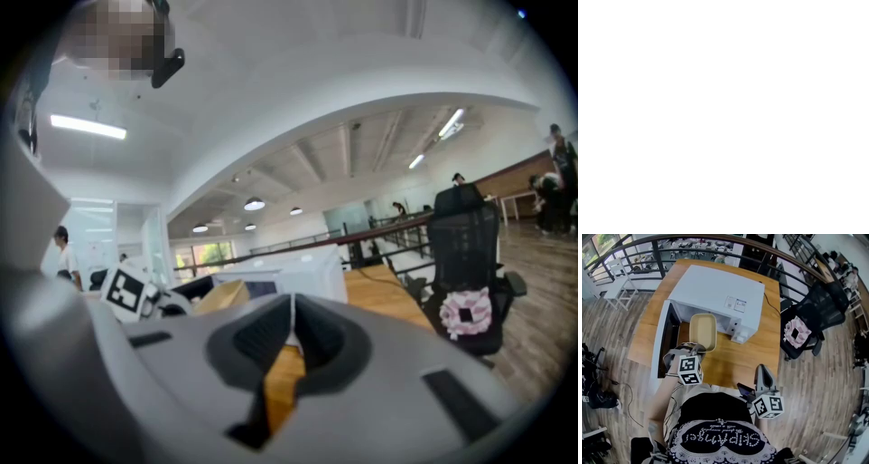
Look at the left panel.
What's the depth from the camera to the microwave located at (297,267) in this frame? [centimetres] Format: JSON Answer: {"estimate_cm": 28.4}
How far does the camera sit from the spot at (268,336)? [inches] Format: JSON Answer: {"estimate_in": 2.9}
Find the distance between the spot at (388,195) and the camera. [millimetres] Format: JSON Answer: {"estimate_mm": 4208}
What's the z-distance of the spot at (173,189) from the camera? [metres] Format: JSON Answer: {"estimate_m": 2.296}
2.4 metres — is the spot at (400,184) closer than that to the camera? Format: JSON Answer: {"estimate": false}
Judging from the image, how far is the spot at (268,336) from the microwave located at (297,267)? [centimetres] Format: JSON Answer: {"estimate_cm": 21.3}
